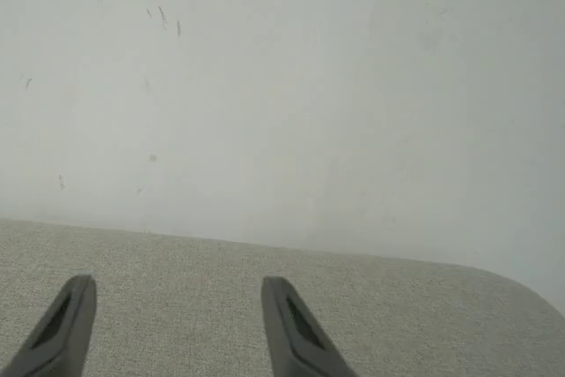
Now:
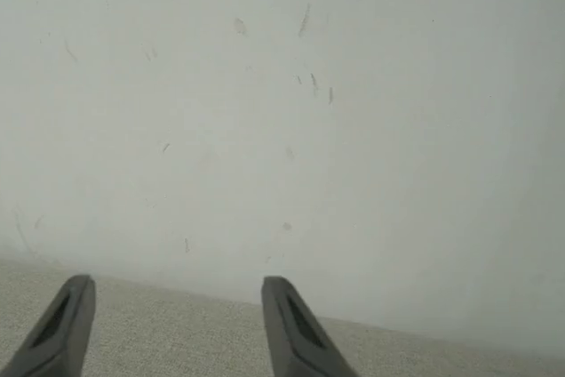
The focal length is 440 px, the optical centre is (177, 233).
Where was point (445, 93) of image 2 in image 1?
[275, 27]
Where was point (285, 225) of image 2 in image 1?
[150, 156]
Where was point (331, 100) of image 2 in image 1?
[179, 34]
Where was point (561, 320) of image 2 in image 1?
[380, 224]
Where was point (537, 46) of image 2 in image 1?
out of view
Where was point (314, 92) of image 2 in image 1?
[163, 26]
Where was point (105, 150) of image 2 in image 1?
out of view
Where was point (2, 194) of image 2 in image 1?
out of view
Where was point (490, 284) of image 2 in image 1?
[324, 198]
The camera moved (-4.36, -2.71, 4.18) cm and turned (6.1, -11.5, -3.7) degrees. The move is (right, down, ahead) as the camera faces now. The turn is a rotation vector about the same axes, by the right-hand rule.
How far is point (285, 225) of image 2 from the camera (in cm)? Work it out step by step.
In image 1: (150, 156)
Lens distortion: small
Corrected for the turn = (150, 156) rotated by (-6.1, 11.5, 3.7) degrees = (242, 205)
Disparity in x = 242 - 285 = -43 px
Pixels from centre = 242 - 177 = 65 px
Depth = (focal length * move right - pixels from centre * move ahead) / disparity = (440 * (-4.36) - 65 * 4.18) / (-43) = (-1918.4 - 271.7) / (-43) = -2190.1 / (-43) = 50.9 cm
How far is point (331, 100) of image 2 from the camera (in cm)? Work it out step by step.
In image 1: (179, 34)
Lens distortion: small
Corrected for the turn = (179, 34) rotated by (-6.1, 11.5, 3.7) degrees = (278, 88)
Disparity in x = 278 - 331 = -53 px
Pixels from centre = 278 - 177 = 101 px
Depth = (focal length * move right - pixels from centre * move ahead) / disparity = (440 * (-4.36) - 101 * 4.18) / (-53) = (-1918.4 - 422.18) / (-53) = -2340.58 / (-53) = 44.2 cm
